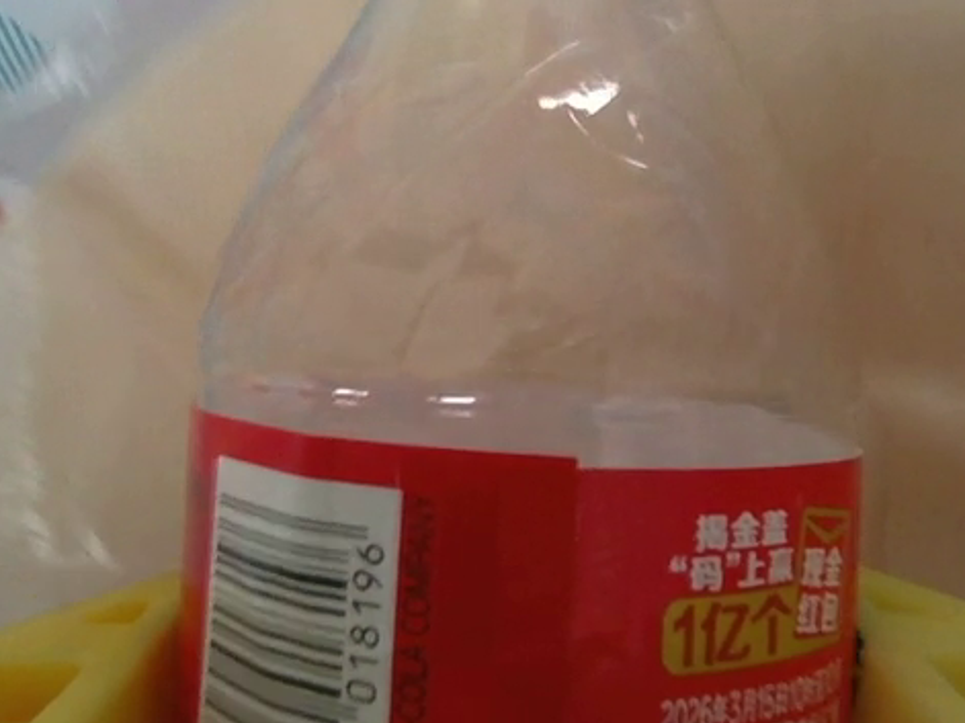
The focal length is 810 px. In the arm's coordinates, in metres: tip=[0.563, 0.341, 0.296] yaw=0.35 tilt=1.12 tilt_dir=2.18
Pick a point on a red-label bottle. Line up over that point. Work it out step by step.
Red-label bottle: at (517, 427)
Spot straight below the gripper: (499, 609)
Gap right in the picture: about 0.021 m
Gap up in the picture: about 0.003 m
Picture right, in the arm's axes = (cos(yaw), sin(yaw)) = (cos(0.35), sin(0.35)) = (0.939, 0.343)
Picture up, in the arm's axes = (-sin(yaw), cos(yaw)) = (-0.343, 0.939)
Move = gap right * picture right + gap up * picture up = 0.021 * (0.939, 0.343) + 0.003 * (-0.343, 0.939) = (0.019, 0.010) m
Goal = tip + move = (0.563, 0.341) + (0.019, 0.010) = (0.582, 0.351) m
Distance to move = sqrt(0.019^2 + 0.010^2) = 0.021 m
Lined up before moving (within 0.02 m)? 0.021 >= 0.02, so no
